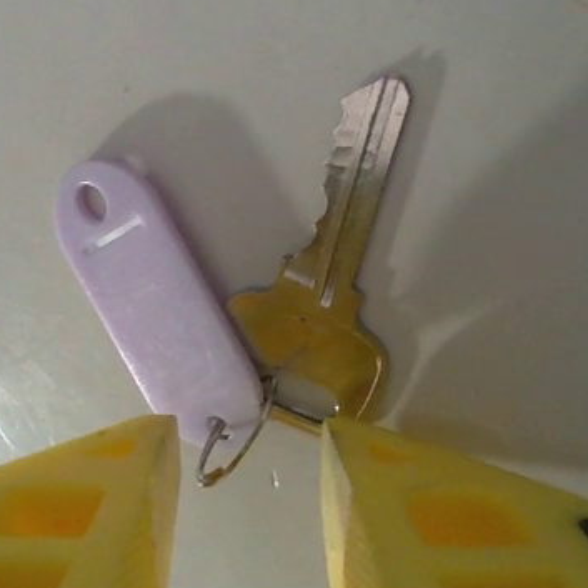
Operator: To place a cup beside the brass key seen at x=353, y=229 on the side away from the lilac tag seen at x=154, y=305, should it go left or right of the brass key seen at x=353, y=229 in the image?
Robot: Right.
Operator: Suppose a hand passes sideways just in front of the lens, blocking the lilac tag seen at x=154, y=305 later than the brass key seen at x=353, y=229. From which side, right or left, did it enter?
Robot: Right.
